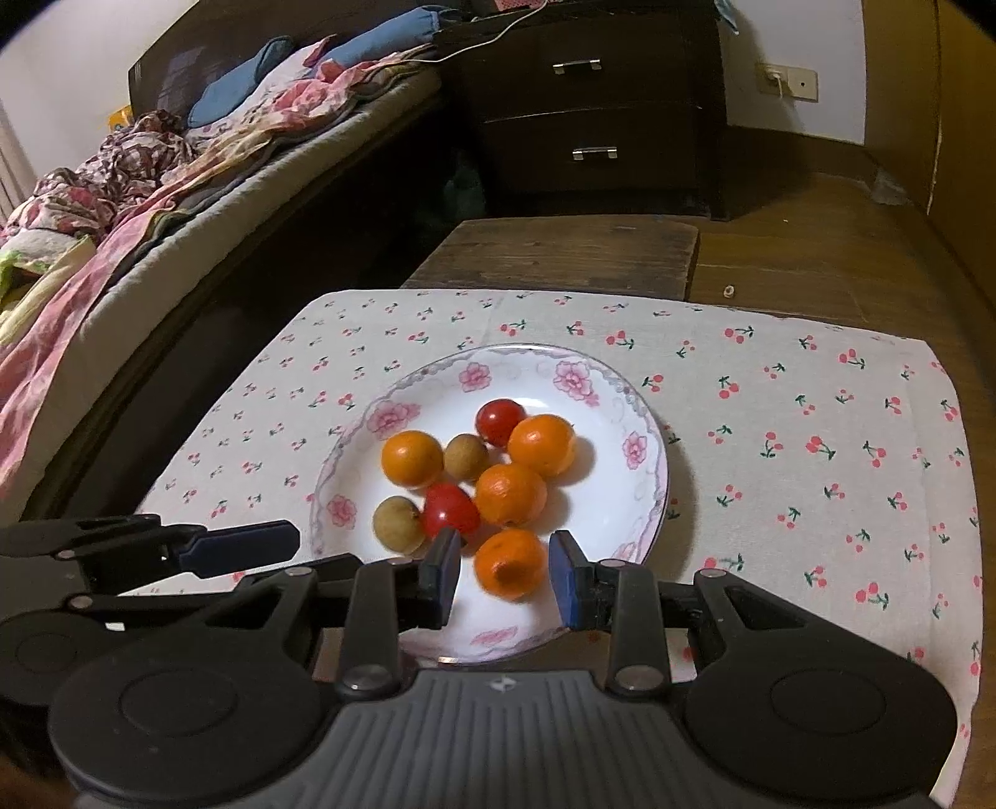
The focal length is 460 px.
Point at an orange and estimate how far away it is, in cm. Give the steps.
Position in the image: (510, 563)
Edges: (492, 536), (530, 592)
Span in the image = √((530 - 492)² + (592 - 536)²) = 68 px
True span ≈ 3.1 cm
Distance = focal length · true span / span in the image = 460 · 3.1 / 68 = 21.0 cm
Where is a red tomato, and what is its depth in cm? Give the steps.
Position in the image: (496, 419)
Edges: (485, 439), (511, 400)
Span in the image = √((511 - 485)² + (439 - 400)²) = 47 px
True span ≈ 2.6 cm
Distance = focal length · true span / span in the image = 460 · 2.6 / 47 = 25.4 cm
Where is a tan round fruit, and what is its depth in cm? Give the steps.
Position in the image: (465, 459)
Edges: (450, 474), (482, 440)
Span in the image = √((482 - 450)² + (474 - 440)²) = 47 px
True span ≈ 2.5 cm
Distance = focal length · true span / span in the image = 460 · 2.5 / 47 = 24.5 cm
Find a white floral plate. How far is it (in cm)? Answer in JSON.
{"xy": [610, 498], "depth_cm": 22.7}
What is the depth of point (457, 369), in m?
0.291
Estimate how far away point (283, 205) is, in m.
0.508
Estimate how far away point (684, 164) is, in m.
0.792
